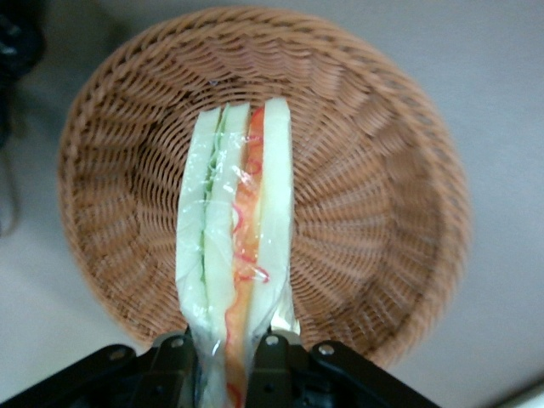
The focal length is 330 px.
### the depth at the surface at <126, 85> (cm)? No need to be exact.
21 cm

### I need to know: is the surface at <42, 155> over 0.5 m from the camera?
no

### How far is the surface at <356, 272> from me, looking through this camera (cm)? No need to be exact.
27 cm

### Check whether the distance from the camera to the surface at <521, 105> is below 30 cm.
yes

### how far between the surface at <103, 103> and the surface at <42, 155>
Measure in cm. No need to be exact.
13 cm

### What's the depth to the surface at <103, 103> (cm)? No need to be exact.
22 cm

